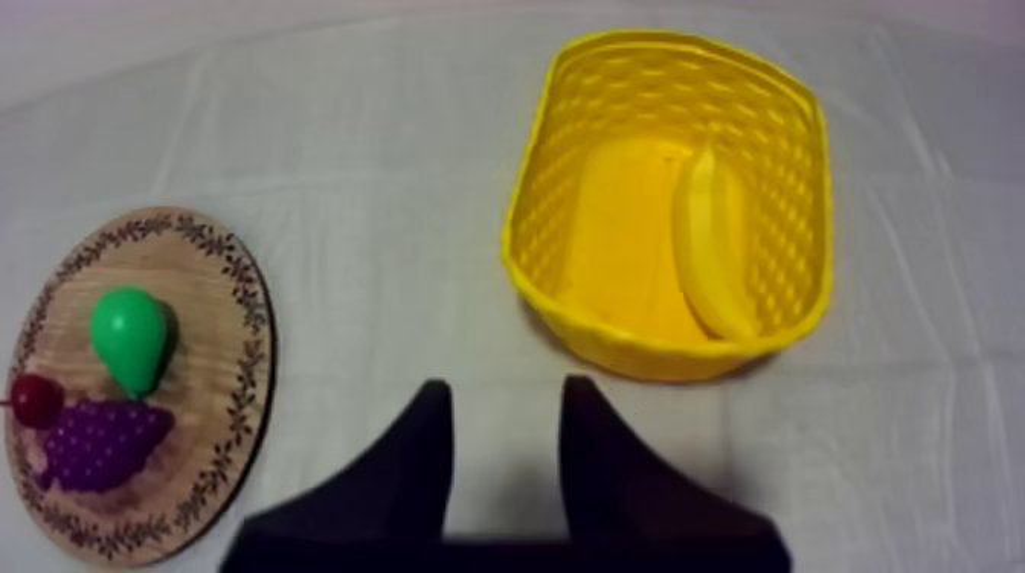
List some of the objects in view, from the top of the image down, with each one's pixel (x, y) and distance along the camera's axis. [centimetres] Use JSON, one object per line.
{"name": "yellow basket", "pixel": [586, 236], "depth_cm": 41.7}
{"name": "yellow toy banana", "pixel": [710, 275], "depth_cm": 39.1}
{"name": "green toy pear", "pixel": [128, 328], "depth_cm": 35.3}
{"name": "round wooden board", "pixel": [217, 383], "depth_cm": 38.1}
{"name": "red toy cherry", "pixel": [37, 401], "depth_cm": 34.7}
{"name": "purple toy grapes", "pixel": [92, 447], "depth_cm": 32.6}

